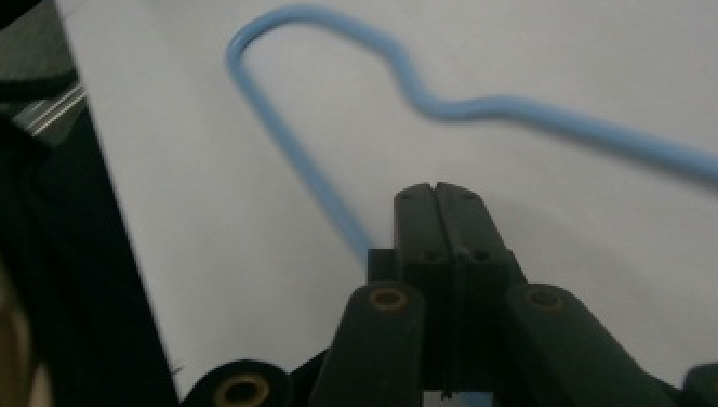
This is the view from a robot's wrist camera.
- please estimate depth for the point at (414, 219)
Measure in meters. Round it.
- 0.08m.
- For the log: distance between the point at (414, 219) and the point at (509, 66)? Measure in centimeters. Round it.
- 6cm.
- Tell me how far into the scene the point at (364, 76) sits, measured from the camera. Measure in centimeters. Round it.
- 13cm.
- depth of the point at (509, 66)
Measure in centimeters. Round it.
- 12cm.
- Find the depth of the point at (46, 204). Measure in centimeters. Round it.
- 27cm.
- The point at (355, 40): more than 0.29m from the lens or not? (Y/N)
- N.
